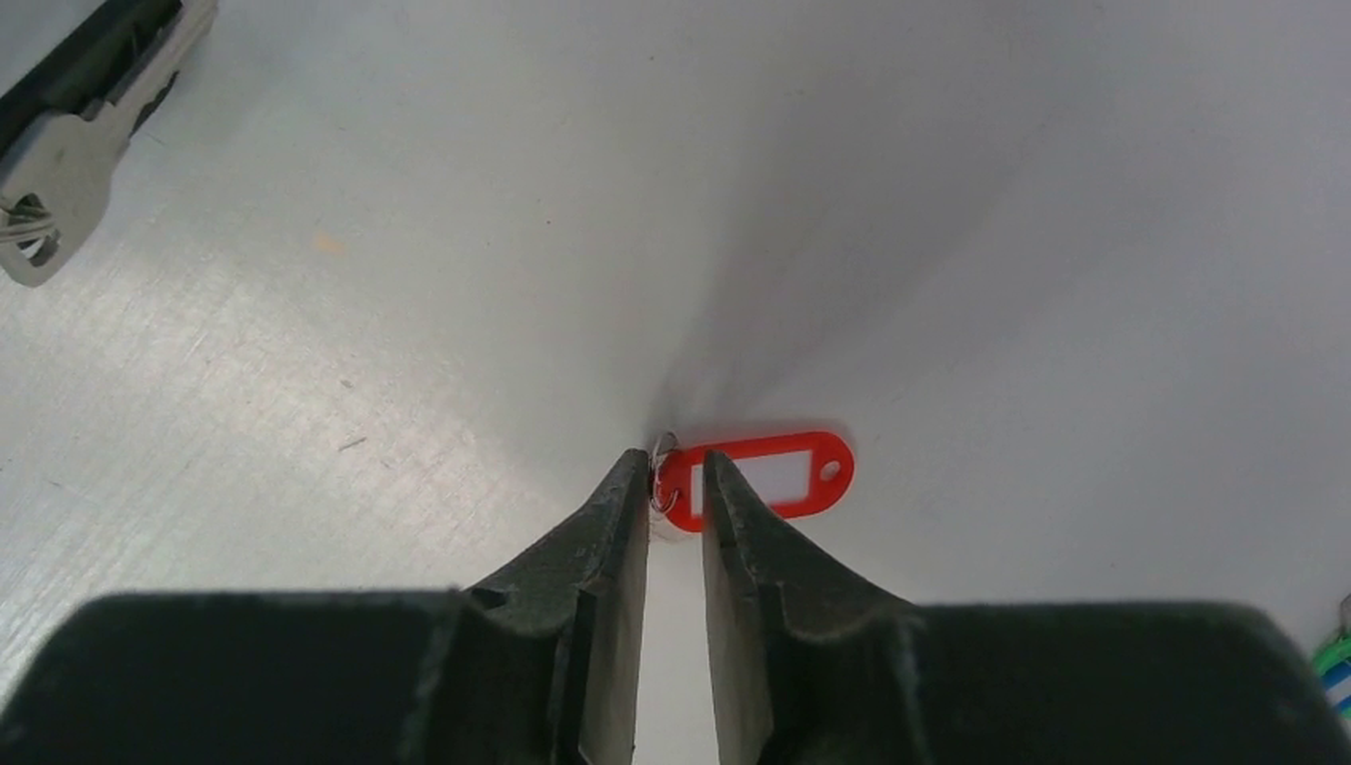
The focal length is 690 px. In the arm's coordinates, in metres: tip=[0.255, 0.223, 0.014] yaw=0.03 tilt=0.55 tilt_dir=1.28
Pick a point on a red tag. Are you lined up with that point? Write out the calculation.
Red tag: at (795, 466)
Where the gripper would land: (665, 443)
Gap right in the image ≈ 0.032 m
Gap up in the image ≈ -0.009 m
Image right, in the arm's axes = (cos(yaw), sin(yaw)) = (cos(0.03), sin(0.03)) = (1.000, 0.030)
Image up, in the arm's axes = (-sin(yaw), cos(yaw)) = (-0.030, 1.000)
Move = gap right × image right + gap up × image up = 0.032 × (1.000, 0.030) + (-0.009) × (-0.030, 1.000) = (0.032, -0.008) m
Goal = tip + move = (0.255, 0.223) + (0.032, -0.008) = (0.287, 0.215) m
Length of the move = √(0.032² + (-0.008)²) = 0.033 m
Lined up (within 0.02 m)? 0.033 ≥ 0.02, so no
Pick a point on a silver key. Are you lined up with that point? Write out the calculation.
Silver key: at (62, 158)
Where the gripper would land: (665, 443)
Gap right in the image ≈ -0.087 m
Gap up in the image ≈ 0.066 m
Image right, in the arm's axes = (cos(yaw), sin(yaw)) = (cos(0.03), sin(0.03)) = (1.000, 0.030)
Image up, in the arm's axes = (-sin(yaw), cos(yaw)) = (-0.030, 1.000)
Move = gap right × image right + gap up × image up = -0.087 × (1.000, 0.030) + 0.066 × (-0.030, 1.000) = (-0.089, 0.063) m
Goal = tip + move = (0.255, 0.223) + (-0.089, 0.063) = (0.166, 0.286) m
Length of the move = √((-0.089)² + 0.063²) = 0.109 m
Lined up (within 0.02 m)? 0.109 ≥ 0.02, so no
